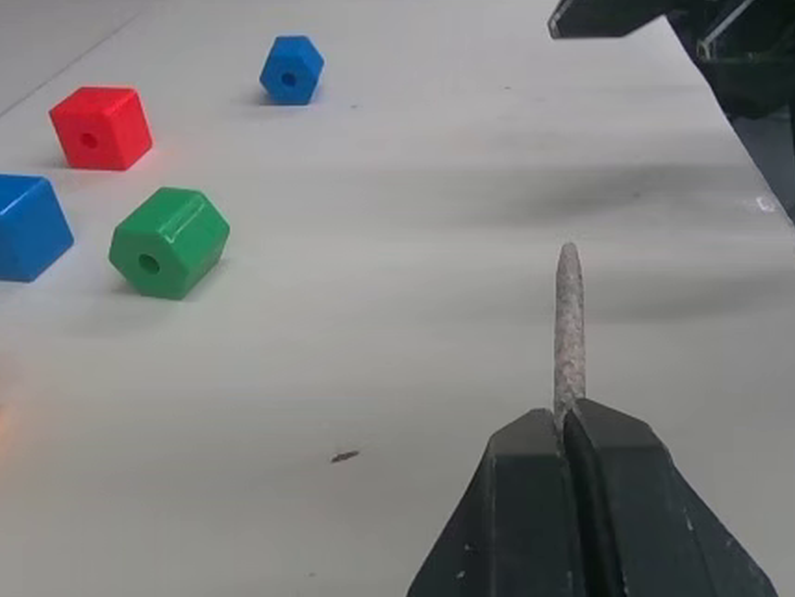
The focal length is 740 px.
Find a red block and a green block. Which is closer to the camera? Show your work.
Red block: pixel (102, 132), depth ≈ 33.1 cm
Green block: pixel (169, 243), depth ≈ 24.6 cm
Comparison: 24.6 < 33.1
Answer: green block
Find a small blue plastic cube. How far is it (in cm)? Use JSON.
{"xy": [4, 228], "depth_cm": 25.7}
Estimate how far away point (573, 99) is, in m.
0.41
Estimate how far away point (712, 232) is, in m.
0.30
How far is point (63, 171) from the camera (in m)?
0.34
